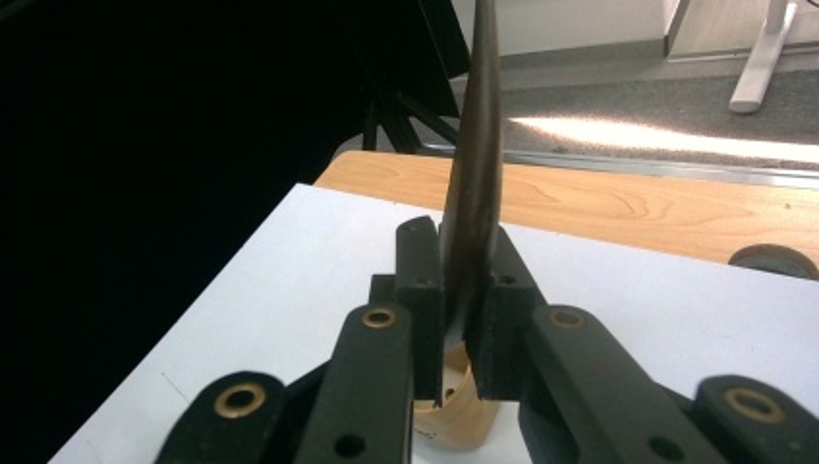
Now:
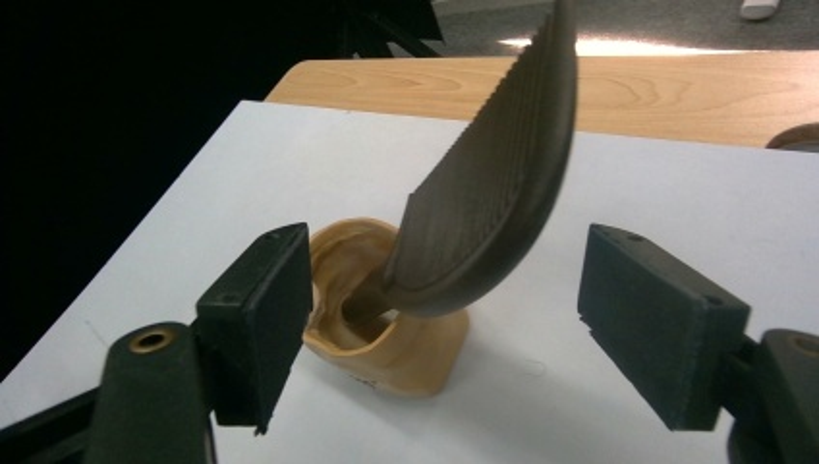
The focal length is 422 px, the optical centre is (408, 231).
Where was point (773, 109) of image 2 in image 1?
[734, 230]
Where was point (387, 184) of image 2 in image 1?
hidden
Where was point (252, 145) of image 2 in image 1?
[309, 225]
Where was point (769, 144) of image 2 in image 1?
[732, 257]
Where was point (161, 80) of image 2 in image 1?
[210, 149]
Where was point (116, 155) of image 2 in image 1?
[164, 215]
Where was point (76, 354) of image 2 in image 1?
[153, 402]
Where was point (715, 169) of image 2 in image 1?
[690, 277]
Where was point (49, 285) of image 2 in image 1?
[90, 332]
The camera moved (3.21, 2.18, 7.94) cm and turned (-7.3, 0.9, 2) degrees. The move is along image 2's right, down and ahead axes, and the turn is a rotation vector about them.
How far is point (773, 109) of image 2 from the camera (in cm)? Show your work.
In image 1: (734, 230)
Lens distortion: small
Corrected for the turn = (734, 230) rotated by (7.3, -0.9, -2) degrees = (726, 165)
Shift in y = 165 − 109 = 56 px
Pixels from centre = 165 − 231 = -66 px
Depth = (focal length × move down − pixels from centre × move ahead) / shift = (422 × 2.18 − (-66) × 7.94) / 56 = (919.96 − (-524.04)) / 56 = 1444 / 56 = 25.8 cm
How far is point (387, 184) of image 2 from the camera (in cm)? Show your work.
In image 1: hidden, so can't triangulate
Depth by eye ≈ 33.4 cm
